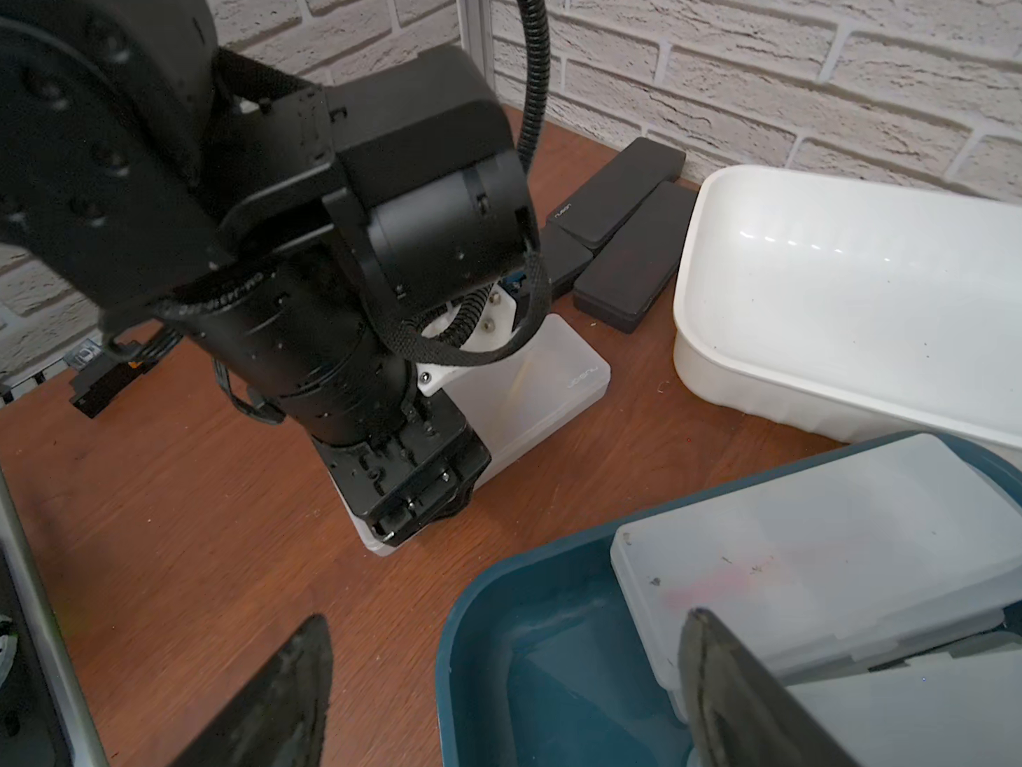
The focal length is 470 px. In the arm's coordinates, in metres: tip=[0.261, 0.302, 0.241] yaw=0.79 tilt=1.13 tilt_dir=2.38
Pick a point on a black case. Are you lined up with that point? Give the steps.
Black case: at (629, 272)
Where the gripper would land if lowered straight down: (532, 724)
Gap right in the image ~ 0.101 m
Gap up in the image ~ 0.335 m
Image right, in the arm's axes = (cos(yaw), sin(yaw)) = (cos(0.79), sin(0.79)) = (0.704, 0.710)
Image up, in the arm's axes = (-sin(yaw), cos(yaw)) = (-0.710, 0.704)
Move = gap right * image right + gap up * image up = 0.101 * (0.704, 0.710) + 0.335 * (-0.710, 0.704) = (-0.167, 0.308) m
New position = tip + move = (0.261, 0.302) + (-0.167, 0.308) = (0.094, 0.610) m
Distance to move = sqrt((-0.167)**2 + 0.308**2) = 0.350 m
Lined up (within 0.02 m)? 0.350 >= 0.02, so no
